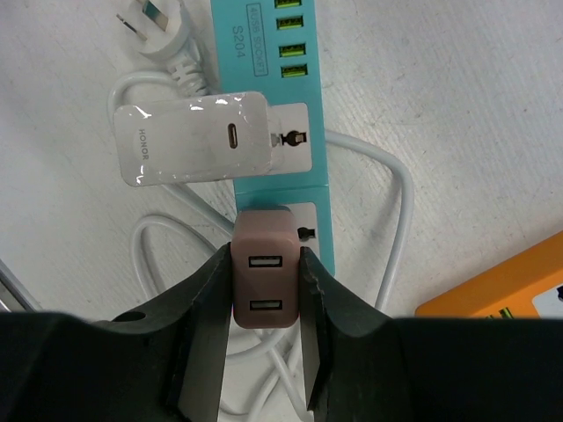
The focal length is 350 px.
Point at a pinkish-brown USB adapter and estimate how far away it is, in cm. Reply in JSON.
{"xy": [265, 245], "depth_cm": 12.5}
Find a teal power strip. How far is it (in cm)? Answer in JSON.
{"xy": [266, 37], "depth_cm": 16.2}
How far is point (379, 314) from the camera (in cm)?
7.6
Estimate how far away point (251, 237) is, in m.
0.125
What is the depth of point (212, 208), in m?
0.224
